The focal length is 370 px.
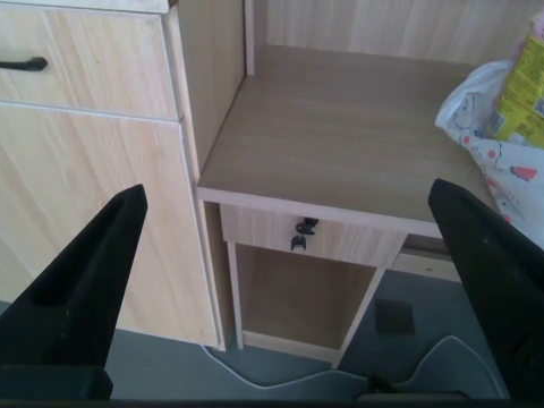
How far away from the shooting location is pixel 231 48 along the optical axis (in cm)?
60.5

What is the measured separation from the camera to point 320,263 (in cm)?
108.5

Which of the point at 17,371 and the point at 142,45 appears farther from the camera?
the point at 142,45

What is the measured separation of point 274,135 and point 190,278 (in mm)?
323

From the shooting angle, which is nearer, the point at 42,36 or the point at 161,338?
the point at 42,36

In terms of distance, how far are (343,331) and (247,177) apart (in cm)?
53.0

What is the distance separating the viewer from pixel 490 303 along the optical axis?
0.326ft

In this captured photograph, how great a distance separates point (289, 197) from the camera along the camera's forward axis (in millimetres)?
521

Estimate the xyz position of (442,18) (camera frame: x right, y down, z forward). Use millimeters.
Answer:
(317, -346, 715)

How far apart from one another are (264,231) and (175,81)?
26.8 cm

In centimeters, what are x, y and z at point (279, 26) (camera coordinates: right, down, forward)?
(1.3, -36.4, 76.9)

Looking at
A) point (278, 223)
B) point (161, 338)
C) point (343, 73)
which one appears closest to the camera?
point (278, 223)

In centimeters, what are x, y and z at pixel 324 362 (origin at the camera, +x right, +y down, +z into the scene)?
(14.4, 43.9, 102.9)

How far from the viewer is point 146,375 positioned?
0.984 meters

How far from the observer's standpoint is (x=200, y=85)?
18.71 inches

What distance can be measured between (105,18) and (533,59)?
56.5 cm

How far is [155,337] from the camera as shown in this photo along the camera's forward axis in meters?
1.046

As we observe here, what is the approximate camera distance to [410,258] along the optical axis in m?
0.586

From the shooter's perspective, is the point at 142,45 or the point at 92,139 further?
the point at 92,139

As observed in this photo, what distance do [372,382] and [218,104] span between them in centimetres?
83.6

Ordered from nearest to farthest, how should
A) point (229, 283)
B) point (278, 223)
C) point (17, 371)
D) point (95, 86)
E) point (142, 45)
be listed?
point (17, 371)
point (142, 45)
point (95, 86)
point (278, 223)
point (229, 283)

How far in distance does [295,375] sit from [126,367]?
466mm

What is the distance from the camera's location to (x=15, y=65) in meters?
0.404
